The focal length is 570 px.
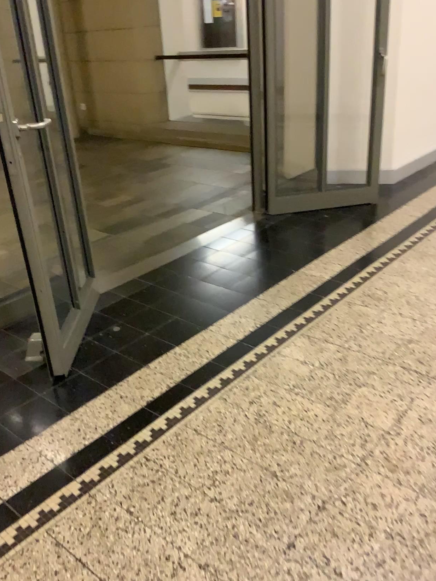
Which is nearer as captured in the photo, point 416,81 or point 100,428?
point 100,428

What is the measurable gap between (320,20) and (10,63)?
10.2 ft

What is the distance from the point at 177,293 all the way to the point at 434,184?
2594 mm

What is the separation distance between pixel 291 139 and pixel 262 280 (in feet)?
6.89

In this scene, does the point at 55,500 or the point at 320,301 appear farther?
the point at 320,301

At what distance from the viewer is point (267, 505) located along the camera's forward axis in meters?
1.73

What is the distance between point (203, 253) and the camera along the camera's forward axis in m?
3.59

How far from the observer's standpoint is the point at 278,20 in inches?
164

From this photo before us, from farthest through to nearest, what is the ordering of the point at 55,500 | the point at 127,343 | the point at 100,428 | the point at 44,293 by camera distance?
the point at 127,343
the point at 44,293
the point at 100,428
the point at 55,500

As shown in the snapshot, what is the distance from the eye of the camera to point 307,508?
171 cm

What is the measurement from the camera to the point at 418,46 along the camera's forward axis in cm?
435

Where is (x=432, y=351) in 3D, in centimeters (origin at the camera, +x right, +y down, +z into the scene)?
(91, 26, 243)

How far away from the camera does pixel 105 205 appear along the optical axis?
15.2ft

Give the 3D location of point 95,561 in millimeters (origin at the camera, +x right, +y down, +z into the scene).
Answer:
(-345, 761, 1587)

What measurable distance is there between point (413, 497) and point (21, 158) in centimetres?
173

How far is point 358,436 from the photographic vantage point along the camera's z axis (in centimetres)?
199

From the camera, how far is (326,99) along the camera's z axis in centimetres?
446

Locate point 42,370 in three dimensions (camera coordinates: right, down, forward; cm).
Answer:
(-77, 35, 246)

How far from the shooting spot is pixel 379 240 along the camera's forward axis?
360cm

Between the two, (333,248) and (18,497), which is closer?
(18,497)

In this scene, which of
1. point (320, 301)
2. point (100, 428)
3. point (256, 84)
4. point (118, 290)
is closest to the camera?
point (100, 428)

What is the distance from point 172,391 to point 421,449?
3.13 ft

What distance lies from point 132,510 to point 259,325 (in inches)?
47.4
